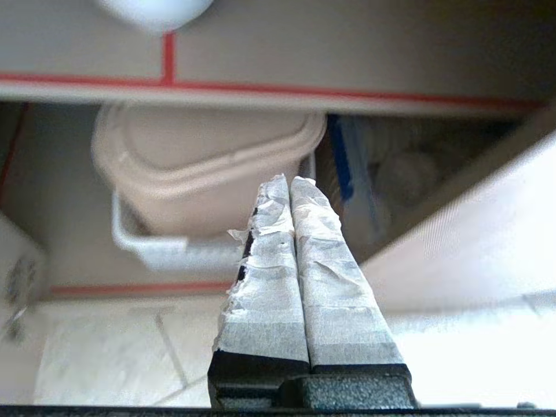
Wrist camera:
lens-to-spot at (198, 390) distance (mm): 644
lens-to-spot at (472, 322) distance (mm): 813
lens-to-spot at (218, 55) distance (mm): 309
